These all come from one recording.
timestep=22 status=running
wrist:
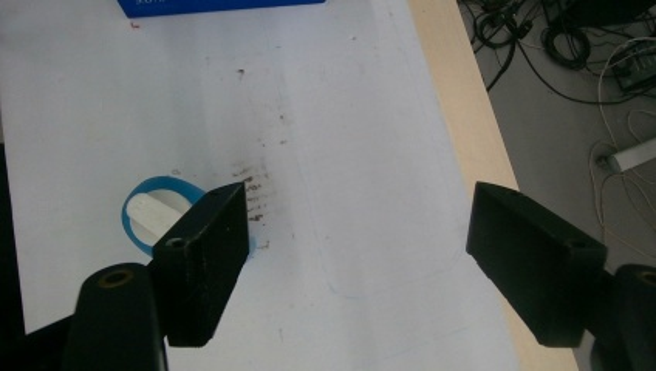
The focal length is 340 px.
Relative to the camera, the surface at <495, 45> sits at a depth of 1.31 m.
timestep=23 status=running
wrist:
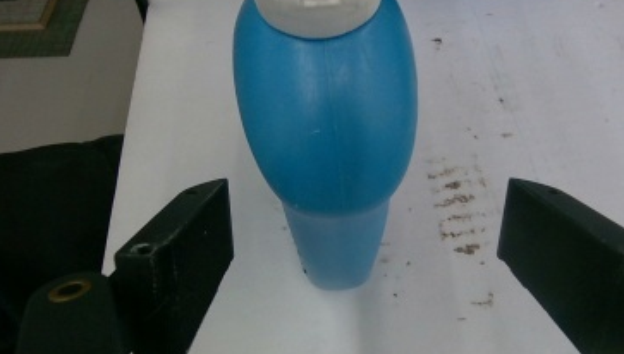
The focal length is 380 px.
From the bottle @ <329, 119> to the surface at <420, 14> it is 0.28 m.
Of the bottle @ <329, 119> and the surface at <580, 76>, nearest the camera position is the bottle @ <329, 119>.
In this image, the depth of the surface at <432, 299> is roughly 0.22 m.
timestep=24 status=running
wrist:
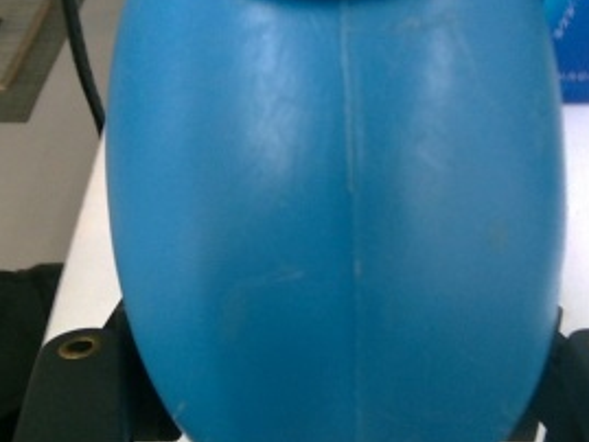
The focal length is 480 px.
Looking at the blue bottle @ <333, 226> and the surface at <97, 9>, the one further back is the surface at <97, 9>.
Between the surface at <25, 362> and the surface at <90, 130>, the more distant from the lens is the surface at <90, 130>.
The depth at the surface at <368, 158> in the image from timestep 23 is 0.10 m.
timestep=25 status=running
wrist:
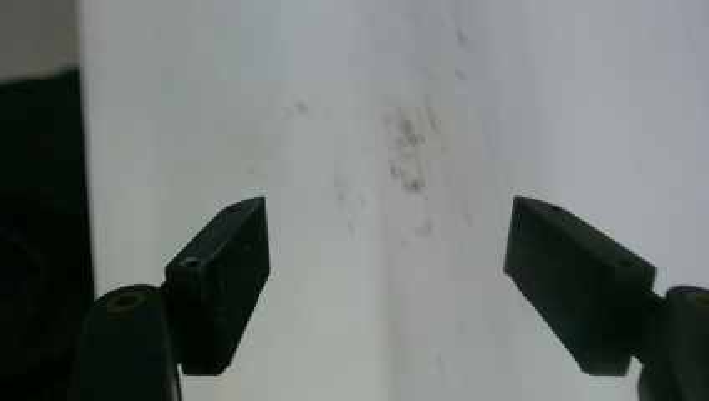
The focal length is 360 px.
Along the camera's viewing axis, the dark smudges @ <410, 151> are 0.27 m out.
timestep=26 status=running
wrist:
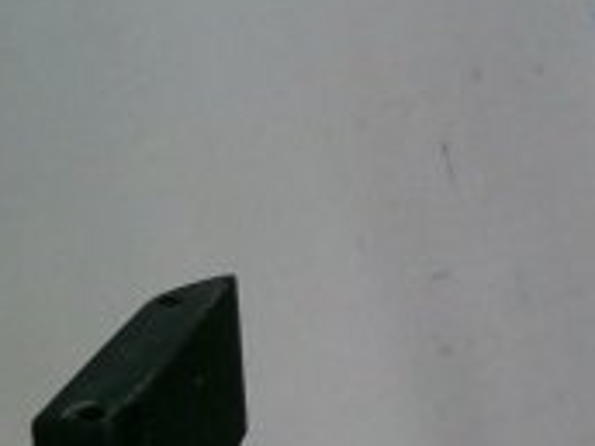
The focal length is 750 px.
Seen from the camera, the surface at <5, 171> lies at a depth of 0.27 m.
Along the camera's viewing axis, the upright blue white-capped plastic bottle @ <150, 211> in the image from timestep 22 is 0.18 m out.
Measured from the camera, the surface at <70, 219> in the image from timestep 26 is 0.27 m away.
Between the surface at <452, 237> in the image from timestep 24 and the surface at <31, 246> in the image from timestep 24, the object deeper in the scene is the surface at <31, 246> in the image from timestep 24.
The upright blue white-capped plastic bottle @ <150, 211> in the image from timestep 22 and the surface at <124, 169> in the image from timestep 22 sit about 0.23 m from each other.
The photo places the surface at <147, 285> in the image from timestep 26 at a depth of 0.27 m.
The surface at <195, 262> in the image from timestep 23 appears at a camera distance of 0.08 m.
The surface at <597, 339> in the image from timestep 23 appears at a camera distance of 0.07 m.
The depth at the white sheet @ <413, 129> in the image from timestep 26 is 0.26 m.
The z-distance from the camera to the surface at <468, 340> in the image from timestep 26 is 0.27 m.
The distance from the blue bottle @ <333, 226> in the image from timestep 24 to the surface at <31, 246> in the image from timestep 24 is 1.20 m.
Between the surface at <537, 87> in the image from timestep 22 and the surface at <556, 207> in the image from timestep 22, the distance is 0.47 m.
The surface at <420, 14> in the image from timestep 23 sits 0.33 m from the camera.
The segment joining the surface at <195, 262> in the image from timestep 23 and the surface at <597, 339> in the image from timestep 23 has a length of 0.08 m.
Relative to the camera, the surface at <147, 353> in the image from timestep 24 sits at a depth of 0.06 m.
